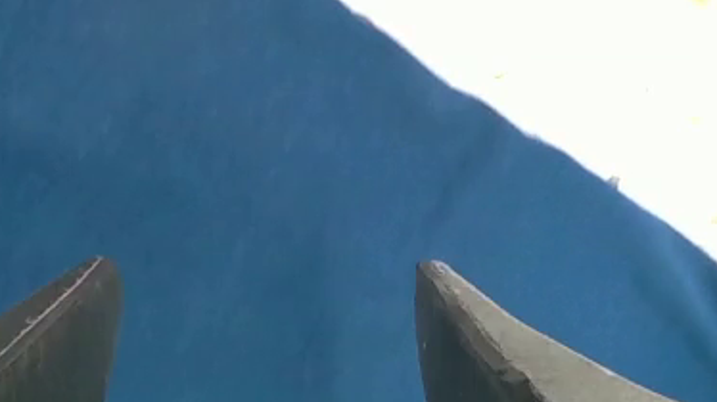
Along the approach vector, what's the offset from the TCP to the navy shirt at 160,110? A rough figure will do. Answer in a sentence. For the fingertips to be even with the navy shirt at 160,110, the arm must advance 10 cm.
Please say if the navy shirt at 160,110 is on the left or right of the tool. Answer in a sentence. To center on the navy shirt at 160,110, the arm must translate left.
